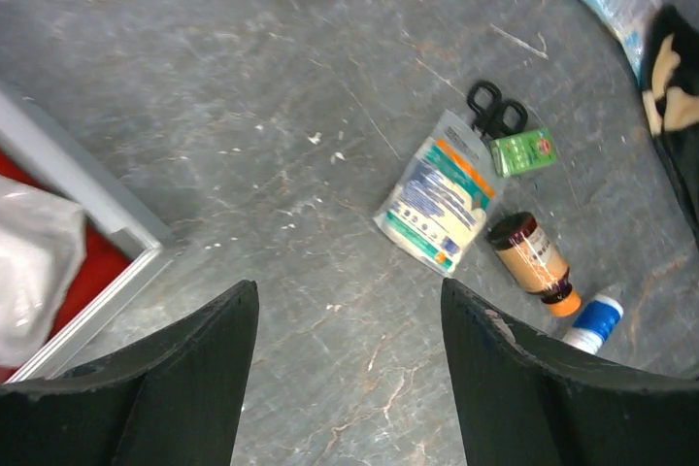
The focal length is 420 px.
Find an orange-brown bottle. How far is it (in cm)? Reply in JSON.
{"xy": [536, 264], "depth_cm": 36.0}
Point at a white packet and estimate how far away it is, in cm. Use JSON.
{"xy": [430, 217], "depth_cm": 36.1}
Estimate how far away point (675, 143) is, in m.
0.438
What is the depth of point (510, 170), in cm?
38.0
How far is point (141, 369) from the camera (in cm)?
7.2
